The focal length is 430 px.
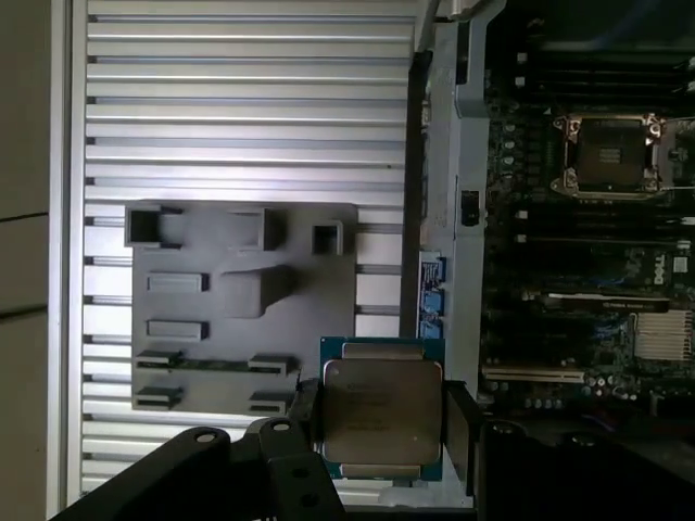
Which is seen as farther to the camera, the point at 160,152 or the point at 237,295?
the point at 160,152

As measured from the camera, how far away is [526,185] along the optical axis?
0.382m

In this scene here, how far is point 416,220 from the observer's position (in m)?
0.392

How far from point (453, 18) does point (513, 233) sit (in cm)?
19.5

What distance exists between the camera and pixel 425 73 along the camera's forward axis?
37.5 centimetres

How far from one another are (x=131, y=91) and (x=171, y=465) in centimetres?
43.2

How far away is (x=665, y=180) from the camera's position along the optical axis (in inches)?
14.60

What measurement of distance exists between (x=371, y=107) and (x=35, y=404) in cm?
146.2

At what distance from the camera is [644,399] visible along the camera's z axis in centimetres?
38.4

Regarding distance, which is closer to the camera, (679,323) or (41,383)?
(679,323)

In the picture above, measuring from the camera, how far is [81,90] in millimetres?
421

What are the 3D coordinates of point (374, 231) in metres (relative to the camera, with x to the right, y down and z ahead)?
(0.024, -0.033, 0.412)

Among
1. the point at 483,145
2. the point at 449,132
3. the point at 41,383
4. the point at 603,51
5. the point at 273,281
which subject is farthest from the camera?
the point at 41,383

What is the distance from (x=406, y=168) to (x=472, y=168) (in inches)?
6.31

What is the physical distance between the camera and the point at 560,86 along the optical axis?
1.239 feet

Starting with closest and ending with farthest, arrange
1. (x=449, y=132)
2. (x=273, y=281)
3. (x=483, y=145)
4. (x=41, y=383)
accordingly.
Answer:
(x=483, y=145), (x=449, y=132), (x=273, y=281), (x=41, y=383)

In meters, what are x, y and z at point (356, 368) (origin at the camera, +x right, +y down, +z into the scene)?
(0.003, 0.038, 0.157)

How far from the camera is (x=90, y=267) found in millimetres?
427

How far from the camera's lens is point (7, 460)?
1330mm

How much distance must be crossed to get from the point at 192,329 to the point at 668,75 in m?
0.487

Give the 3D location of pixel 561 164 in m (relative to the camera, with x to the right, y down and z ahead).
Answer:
(0.190, -0.090, 0.379)

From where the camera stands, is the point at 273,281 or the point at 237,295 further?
the point at 273,281

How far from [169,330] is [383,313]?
207 mm
